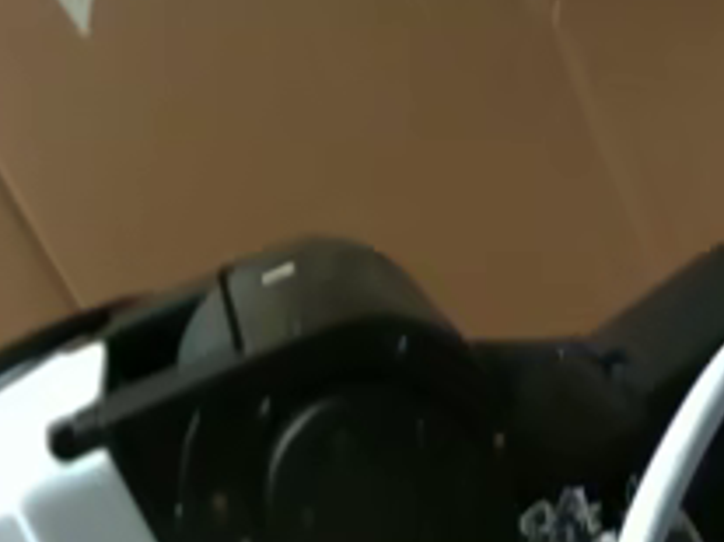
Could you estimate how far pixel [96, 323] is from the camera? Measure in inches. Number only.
9.6

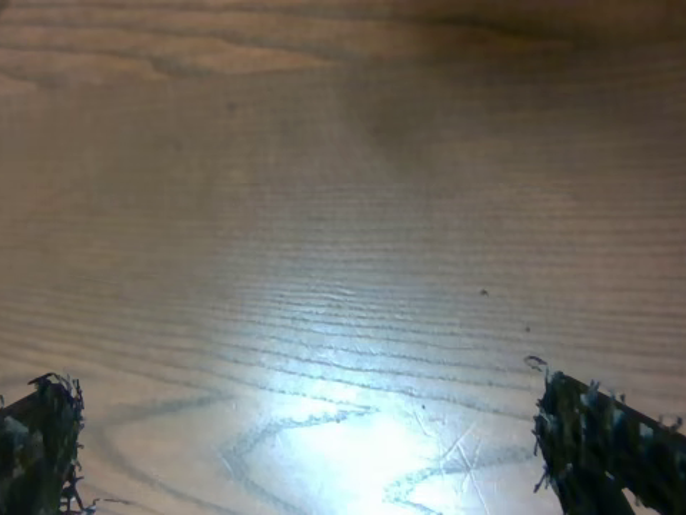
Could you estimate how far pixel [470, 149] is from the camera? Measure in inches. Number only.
9.0

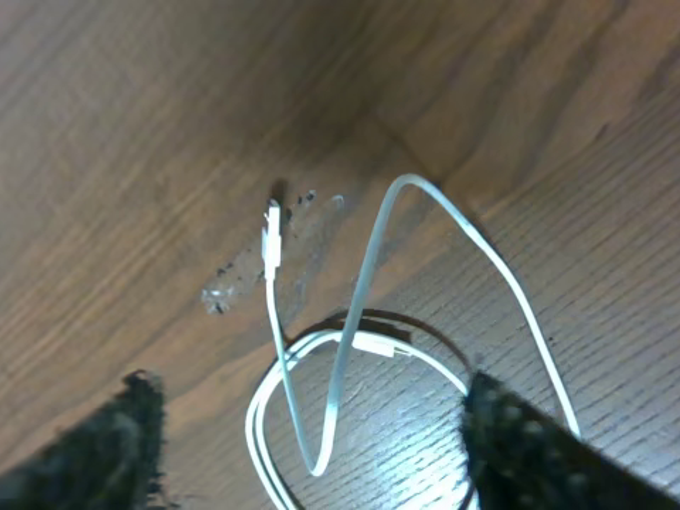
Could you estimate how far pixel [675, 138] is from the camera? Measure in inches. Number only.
6.6

